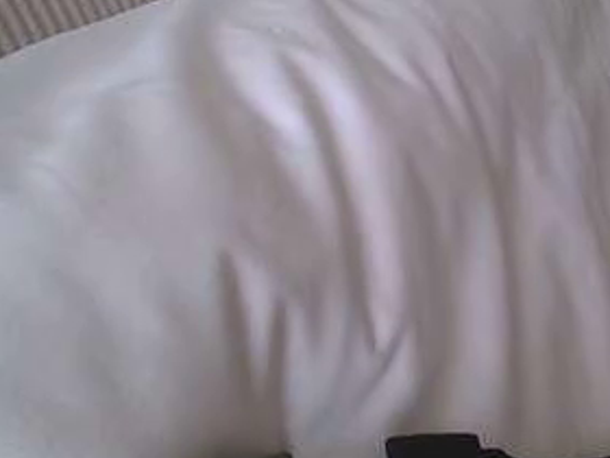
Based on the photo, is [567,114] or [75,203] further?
[567,114]

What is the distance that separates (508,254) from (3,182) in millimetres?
196

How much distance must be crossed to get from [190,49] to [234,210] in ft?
0.297

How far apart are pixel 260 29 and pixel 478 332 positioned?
135 millimetres

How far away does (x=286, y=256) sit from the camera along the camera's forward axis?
0.219 meters

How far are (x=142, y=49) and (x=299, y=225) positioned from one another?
0.094 metres

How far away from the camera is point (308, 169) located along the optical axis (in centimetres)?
25.7

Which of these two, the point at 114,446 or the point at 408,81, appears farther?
the point at 408,81

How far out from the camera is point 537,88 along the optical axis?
1.396 feet

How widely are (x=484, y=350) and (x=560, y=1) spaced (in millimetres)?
347

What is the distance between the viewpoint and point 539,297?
0.349 metres

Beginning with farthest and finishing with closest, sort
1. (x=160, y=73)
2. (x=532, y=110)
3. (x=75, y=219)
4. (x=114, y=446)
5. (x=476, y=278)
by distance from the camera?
(x=532, y=110), (x=476, y=278), (x=160, y=73), (x=75, y=219), (x=114, y=446)

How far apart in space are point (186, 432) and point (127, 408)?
0.51 inches

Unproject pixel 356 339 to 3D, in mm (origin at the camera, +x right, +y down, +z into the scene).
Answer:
(14, 29, 225)

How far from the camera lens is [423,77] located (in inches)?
13.21

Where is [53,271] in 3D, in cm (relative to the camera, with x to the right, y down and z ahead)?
(-5.0, 0.9, 17.9)

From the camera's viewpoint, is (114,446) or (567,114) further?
(567,114)

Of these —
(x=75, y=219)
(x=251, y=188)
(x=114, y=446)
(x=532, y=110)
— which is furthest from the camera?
(x=532, y=110)

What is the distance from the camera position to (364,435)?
21.8 centimetres

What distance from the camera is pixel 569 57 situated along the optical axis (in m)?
0.517

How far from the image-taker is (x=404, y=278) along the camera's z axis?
0.258 meters

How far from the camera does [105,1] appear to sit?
19.02 inches

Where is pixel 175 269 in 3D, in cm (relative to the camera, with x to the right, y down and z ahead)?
(-2.8, 0.9, 19.5)
